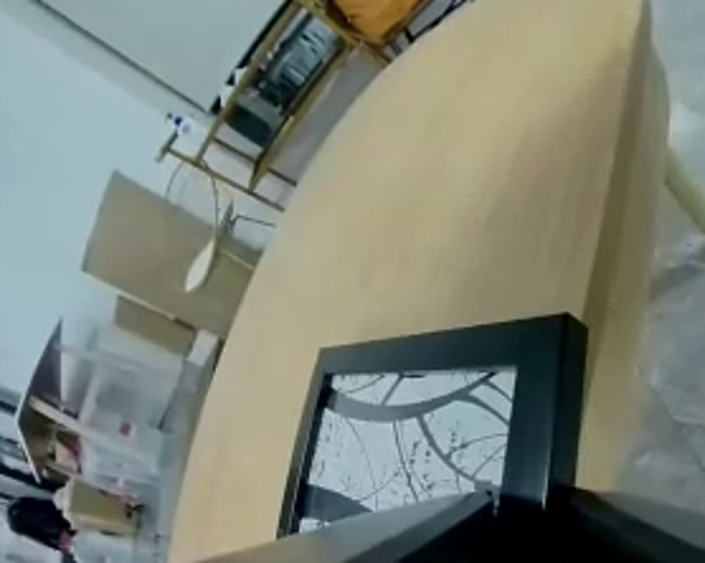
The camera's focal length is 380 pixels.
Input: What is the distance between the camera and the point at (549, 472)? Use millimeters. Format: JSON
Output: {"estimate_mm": 78}
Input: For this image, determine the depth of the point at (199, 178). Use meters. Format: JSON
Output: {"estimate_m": 1.851}
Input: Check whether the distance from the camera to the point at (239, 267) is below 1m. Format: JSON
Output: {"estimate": false}
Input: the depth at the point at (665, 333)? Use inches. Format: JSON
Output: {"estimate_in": 16.3}
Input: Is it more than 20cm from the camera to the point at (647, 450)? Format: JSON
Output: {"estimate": true}
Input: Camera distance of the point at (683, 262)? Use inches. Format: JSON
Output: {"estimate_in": 16.7}
